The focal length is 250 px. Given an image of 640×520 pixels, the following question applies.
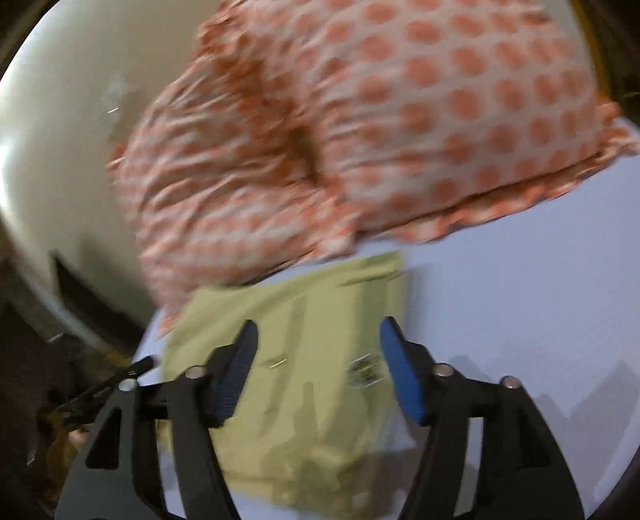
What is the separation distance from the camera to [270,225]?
1.127 ft

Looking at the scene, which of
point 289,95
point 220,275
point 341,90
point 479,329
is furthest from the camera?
point 220,275

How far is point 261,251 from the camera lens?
0.338 meters

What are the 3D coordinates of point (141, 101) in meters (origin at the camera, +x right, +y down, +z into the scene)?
(-0.371, -0.330, 0.330)

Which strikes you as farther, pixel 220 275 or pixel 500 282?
pixel 220 275

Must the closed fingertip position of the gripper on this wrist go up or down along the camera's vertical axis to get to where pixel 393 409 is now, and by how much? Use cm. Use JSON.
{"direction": "down", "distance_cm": 7.0}

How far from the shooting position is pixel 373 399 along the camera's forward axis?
16.0cm

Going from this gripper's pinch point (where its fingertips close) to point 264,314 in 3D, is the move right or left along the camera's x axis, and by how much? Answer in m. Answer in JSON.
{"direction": "left", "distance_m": 0.062}

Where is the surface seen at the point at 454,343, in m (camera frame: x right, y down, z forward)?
(0.101, 0.062, 0.158)

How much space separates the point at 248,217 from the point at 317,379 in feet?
0.815

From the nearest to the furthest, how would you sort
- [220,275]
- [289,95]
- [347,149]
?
[347,149], [289,95], [220,275]

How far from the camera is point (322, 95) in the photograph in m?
0.197

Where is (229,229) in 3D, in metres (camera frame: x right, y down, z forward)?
(-0.135, -0.048, 0.352)

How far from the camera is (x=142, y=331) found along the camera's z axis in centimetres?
84.2

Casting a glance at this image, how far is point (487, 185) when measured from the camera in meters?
0.181

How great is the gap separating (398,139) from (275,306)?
0.206m

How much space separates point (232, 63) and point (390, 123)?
0.870ft

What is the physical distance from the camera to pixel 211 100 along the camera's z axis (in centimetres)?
28.9

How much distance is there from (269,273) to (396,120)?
0.263 m

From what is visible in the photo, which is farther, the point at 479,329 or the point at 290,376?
the point at 290,376

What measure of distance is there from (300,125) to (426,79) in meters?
0.207

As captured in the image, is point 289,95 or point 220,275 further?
point 220,275

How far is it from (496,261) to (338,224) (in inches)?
7.30

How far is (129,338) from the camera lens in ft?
2.963

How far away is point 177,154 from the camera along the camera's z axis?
32.6cm

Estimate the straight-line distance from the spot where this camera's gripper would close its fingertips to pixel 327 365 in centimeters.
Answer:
8.3

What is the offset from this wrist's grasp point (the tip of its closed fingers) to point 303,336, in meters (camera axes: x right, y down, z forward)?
(-0.017, 0.034, 0.095)
